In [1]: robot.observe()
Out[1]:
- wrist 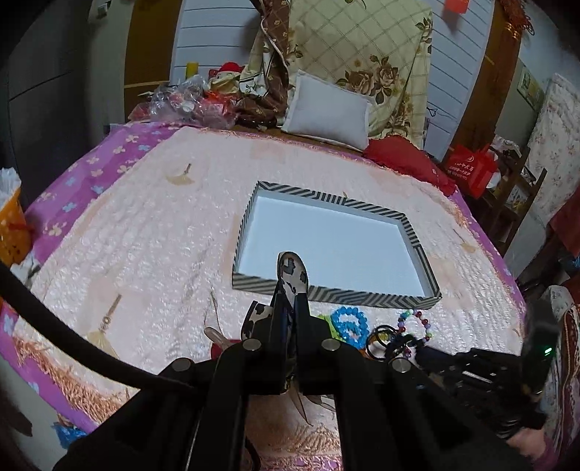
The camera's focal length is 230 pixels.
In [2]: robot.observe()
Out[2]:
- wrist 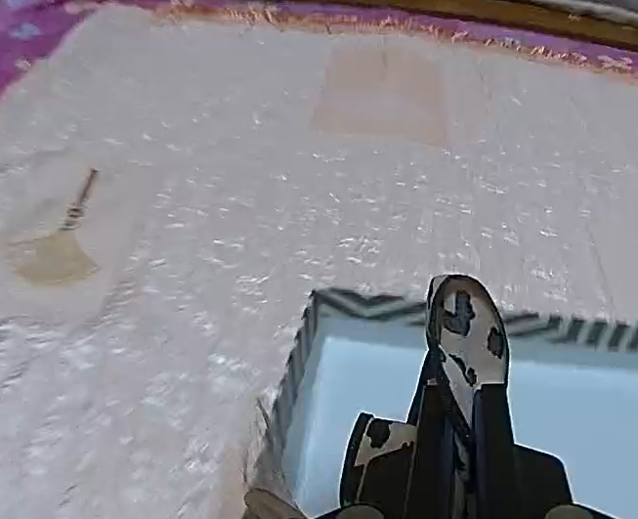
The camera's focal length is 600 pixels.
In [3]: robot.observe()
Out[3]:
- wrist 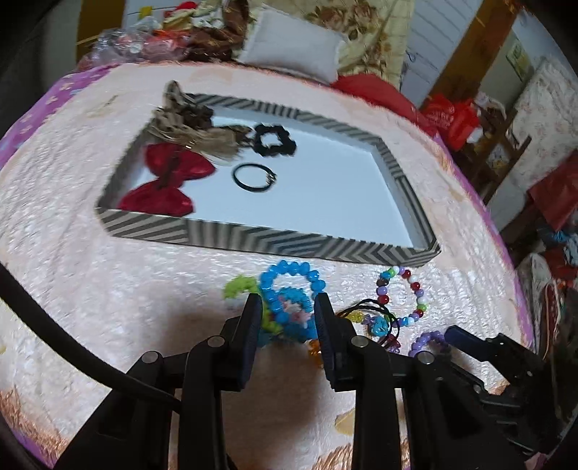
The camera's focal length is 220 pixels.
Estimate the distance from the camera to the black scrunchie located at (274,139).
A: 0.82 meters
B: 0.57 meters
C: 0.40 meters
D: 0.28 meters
D
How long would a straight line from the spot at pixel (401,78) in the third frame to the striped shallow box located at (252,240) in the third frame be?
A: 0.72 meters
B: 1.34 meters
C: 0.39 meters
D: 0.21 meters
B
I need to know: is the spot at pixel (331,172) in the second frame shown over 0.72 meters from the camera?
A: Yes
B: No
B
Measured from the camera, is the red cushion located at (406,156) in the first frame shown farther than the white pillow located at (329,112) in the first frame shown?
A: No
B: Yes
A
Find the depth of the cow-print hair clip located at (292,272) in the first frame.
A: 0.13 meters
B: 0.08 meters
A
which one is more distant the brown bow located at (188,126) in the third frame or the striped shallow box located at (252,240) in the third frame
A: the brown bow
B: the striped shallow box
A
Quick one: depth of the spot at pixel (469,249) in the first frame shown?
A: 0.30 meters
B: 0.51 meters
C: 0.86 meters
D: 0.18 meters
B
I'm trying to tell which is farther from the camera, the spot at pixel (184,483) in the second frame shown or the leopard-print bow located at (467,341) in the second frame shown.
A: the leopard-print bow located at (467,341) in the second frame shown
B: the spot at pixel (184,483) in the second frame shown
B
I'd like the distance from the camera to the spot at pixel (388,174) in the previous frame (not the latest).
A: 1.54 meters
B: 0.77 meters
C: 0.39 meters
C
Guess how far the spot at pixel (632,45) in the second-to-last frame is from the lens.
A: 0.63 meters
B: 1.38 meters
A
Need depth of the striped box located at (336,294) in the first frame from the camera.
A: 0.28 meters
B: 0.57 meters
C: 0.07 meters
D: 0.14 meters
A
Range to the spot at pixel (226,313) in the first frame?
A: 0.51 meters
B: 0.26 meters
B
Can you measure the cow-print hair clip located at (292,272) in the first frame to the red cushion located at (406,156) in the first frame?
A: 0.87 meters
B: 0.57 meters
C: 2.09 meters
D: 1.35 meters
A
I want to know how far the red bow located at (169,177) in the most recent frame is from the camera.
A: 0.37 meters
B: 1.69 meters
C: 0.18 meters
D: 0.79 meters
C
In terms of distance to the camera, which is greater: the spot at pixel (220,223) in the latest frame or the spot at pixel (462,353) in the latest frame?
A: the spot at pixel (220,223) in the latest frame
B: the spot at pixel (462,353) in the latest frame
B
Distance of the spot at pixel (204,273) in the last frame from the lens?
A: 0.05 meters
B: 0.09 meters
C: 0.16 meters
C
